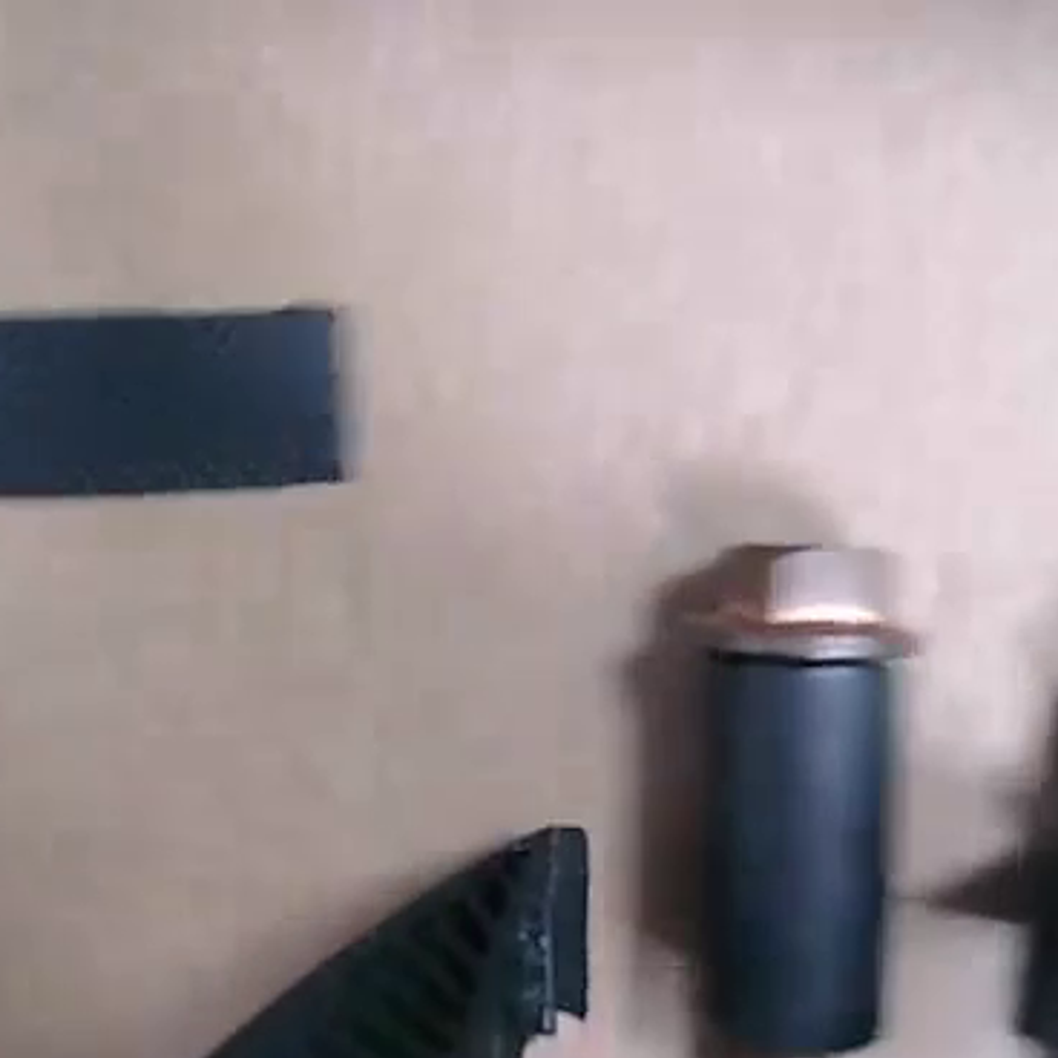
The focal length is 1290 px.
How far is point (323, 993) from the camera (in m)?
0.11
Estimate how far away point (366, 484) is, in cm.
12.9
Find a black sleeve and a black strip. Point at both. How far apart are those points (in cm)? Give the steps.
Black sleeve: pixel (797, 838), depth: about 11.9 cm
Black strip: pixel (96, 398), depth: about 12.8 cm
Offset in the image plane: about 8.0 cm
Depth offset = 12.8 - 11.9 = 0.9 cm
Total distance = sqrt(offset in the image plane^2 + depth offset^2) = sqrt(8.0^2 + 0.9^2) = 8.1 cm
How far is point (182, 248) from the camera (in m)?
0.13
